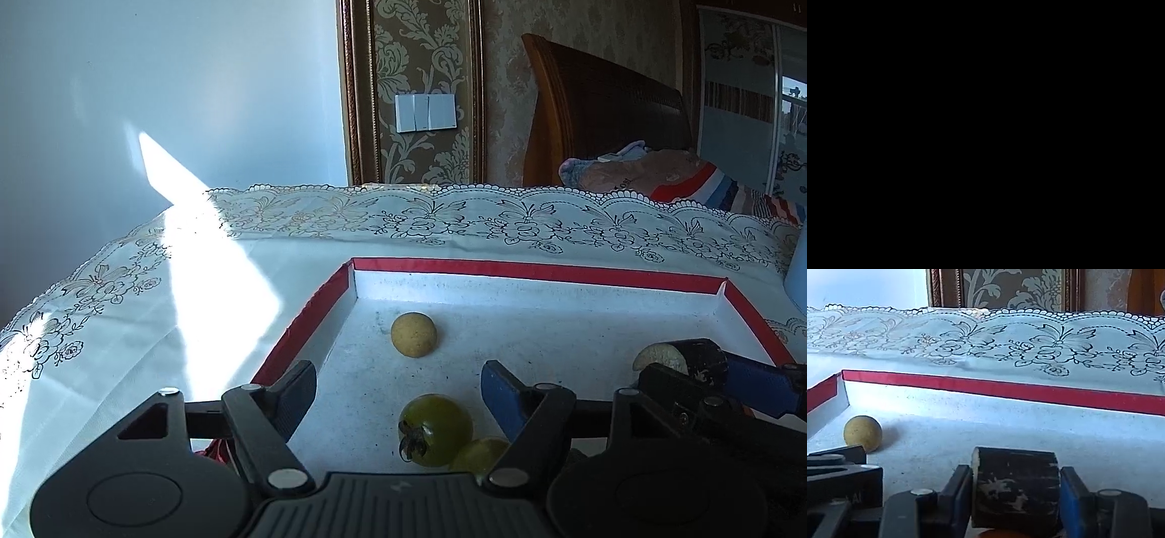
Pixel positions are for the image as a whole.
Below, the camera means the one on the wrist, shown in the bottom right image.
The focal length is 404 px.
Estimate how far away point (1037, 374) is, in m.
0.395
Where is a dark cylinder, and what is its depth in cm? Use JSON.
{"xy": [1016, 489], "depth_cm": 13.0}
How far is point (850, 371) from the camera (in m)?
0.327
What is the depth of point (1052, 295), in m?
1.024
